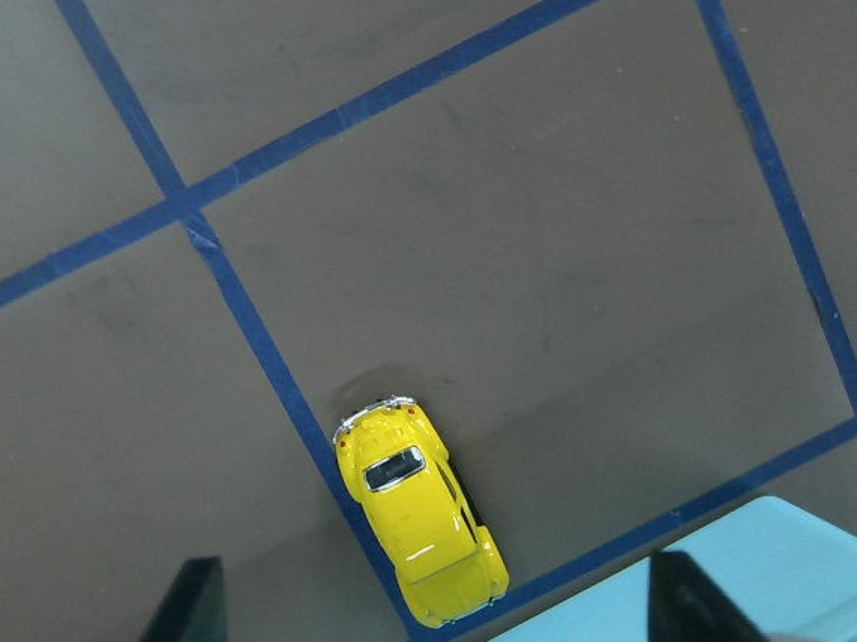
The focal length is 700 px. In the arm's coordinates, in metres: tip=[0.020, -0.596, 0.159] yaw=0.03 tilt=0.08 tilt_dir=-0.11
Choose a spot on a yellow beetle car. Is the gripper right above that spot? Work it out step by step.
Yellow beetle car: pixel (398, 474)
Where the gripper would land: (381, 407)
Gap right in the picture ≈ 0.004 m
Gap up in the picture ≈ -0.023 m
Picture right, in the arm's axes = (cos(yaw), sin(yaw)) = (cos(0.03), sin(0.03)) = (1.000, 0.030)
Picture up, in the arm's axes = (-sin(yaw), cos(yaw)) = (-0.030, 1.000)
Move = gap right × picture right + gap up × picture up = 0.004 × (1.000, 0.030) + (-0.023) × (-0.030, 1.000) = (0.005, -0.023) m
New position = tip + move = (0.020, -0.596) + (0.005, -0.023) = (0.025, -0.619) m
Length of the move = √(0.005² + (-0.023)²) = 0.024 m
Lined up (within 0.02 m)? 0.024 ≥ 0.02, so no
